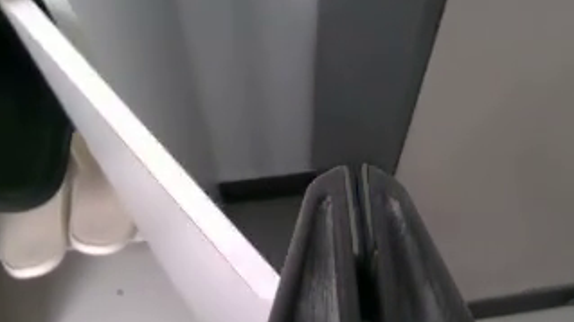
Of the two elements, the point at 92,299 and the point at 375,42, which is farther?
the point at 92,299

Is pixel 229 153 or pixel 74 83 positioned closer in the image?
pixel 74 83

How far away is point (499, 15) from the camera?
0.349 m

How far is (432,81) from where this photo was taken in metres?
0.394

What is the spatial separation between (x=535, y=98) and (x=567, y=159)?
12.5cm

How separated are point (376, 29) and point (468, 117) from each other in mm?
97

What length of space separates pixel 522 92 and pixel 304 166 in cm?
69.4

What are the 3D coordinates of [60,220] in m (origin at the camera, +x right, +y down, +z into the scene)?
(-0.277, 0.073, 0.731)

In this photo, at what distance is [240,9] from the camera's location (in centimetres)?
74.5

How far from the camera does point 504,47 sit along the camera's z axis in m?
0.374

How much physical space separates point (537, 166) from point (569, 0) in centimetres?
20.9

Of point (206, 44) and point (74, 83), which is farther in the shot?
point (206, 44)

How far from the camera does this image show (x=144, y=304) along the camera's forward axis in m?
0.936

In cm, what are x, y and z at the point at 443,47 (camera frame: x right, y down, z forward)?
(9.6, -6.9, 36.5)

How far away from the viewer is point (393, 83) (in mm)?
426

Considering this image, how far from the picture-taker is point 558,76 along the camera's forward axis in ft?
1.342

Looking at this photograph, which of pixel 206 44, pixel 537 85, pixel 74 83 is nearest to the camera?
pixel 74 83

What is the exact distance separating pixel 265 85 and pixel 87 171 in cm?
27.8

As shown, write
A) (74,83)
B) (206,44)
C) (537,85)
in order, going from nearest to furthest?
(74,83) → (537,85) → (206,44)

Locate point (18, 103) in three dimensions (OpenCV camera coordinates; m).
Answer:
(-0.227, -0.048, 0.518)

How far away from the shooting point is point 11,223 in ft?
2.369

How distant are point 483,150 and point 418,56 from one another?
5.73 inches

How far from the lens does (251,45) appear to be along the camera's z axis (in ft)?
2.620
